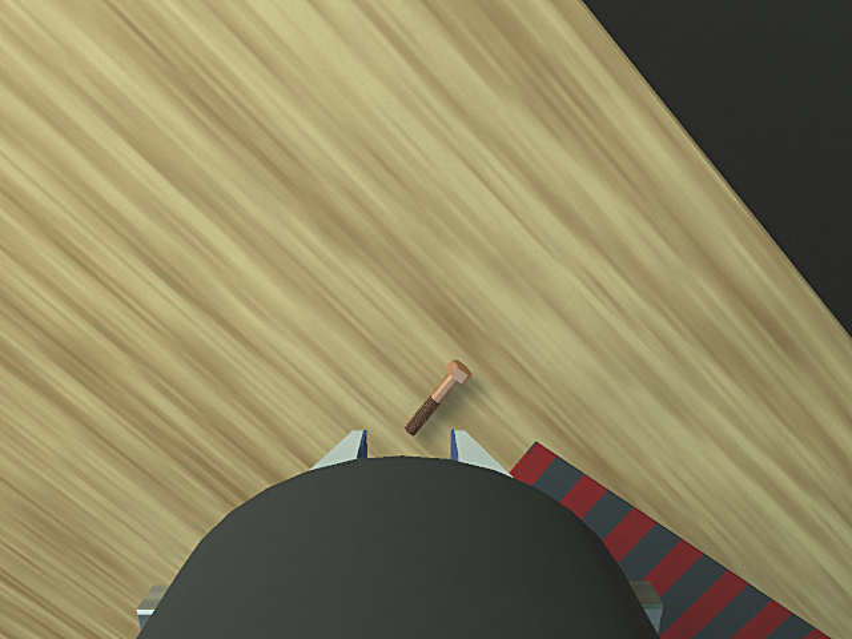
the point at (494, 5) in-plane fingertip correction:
Right by 3 cm, up by 14 cm
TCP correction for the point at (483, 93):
Right by 3 cm, up by 11 cm
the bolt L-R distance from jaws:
Right by 1 cm
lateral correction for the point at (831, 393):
Right
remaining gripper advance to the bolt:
5 cm
